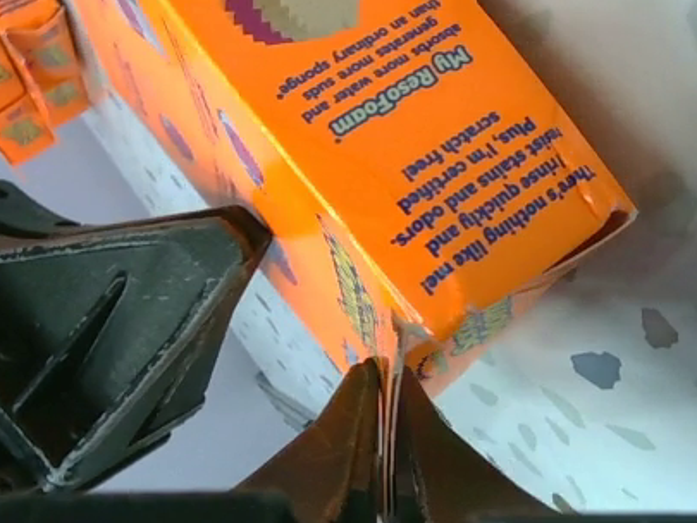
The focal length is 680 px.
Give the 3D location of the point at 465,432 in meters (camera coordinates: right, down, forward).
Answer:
(0.048, 0.070, 0.272)

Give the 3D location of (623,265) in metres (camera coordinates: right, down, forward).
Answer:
(0.052, 0.001, 0.126)

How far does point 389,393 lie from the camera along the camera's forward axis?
121 millimetres

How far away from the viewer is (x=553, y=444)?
0.204m

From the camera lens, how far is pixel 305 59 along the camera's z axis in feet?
0.358

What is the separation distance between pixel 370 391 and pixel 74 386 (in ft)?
0.328

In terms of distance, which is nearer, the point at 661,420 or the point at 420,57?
the point at 420,57

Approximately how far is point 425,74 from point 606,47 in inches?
1.08

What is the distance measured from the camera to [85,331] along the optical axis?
176mm

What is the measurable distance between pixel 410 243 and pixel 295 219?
0.105 ft

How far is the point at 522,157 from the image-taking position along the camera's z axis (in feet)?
0.343

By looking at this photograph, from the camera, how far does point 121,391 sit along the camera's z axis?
0.179 metres

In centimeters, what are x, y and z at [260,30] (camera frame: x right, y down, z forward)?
(-1.4, -3.7, 11.1)

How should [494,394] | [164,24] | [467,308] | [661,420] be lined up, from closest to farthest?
[467,308] → [164,24] → [661,420] → [494,394]

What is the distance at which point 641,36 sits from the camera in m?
0.094

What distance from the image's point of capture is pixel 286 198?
0.122 m

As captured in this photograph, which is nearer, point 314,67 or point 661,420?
point 314,67

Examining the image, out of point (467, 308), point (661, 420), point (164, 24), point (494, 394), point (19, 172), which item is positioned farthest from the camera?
point (19, 172)

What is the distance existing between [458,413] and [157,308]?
0.138 meters

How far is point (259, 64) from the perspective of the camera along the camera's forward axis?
0.358ft

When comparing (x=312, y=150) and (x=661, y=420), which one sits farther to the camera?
(x=661, y=420)

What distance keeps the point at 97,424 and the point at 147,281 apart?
39 mm

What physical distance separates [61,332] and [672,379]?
0.497 ft
